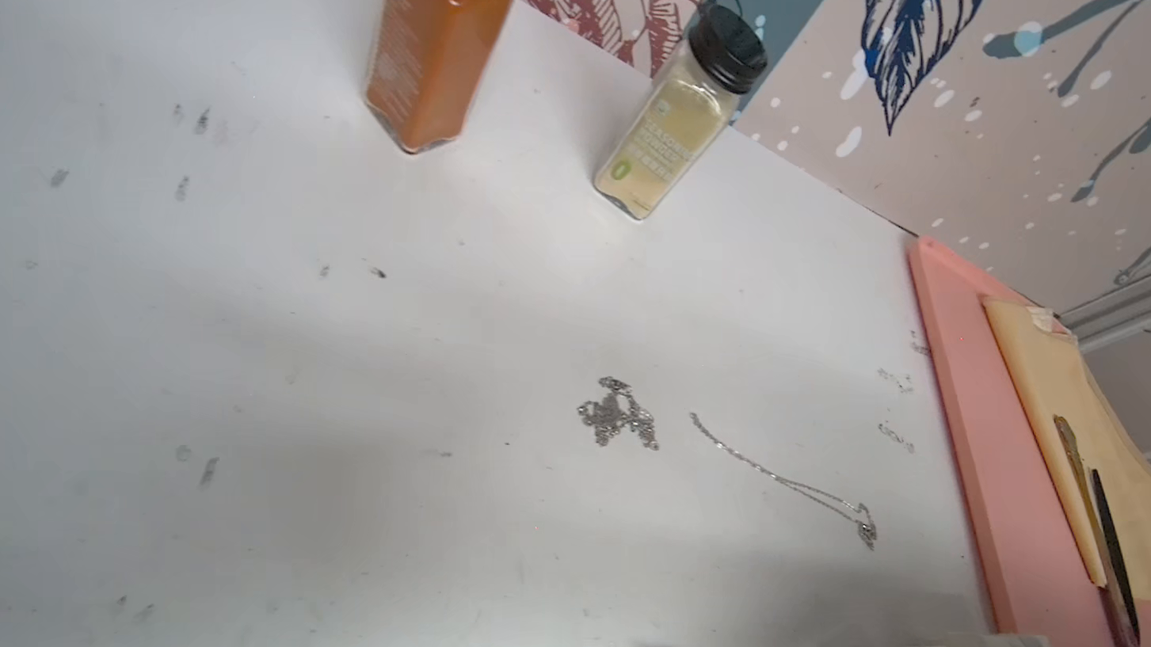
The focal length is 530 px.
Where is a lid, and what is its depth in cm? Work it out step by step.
Position in the image: (727, 48)
Edges: (699, 19), (756, 79)
Span in the image = √((756 − 699)² + (79 − 19)²) = 83 px
True span ≈ 4.0 cm
Distance from the camera = focal length × true span ÷ span in the image = 530 × 4.0 ÷ 83 = 25.5 cm
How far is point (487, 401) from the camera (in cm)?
25.4
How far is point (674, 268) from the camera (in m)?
0.355
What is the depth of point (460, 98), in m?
0.274
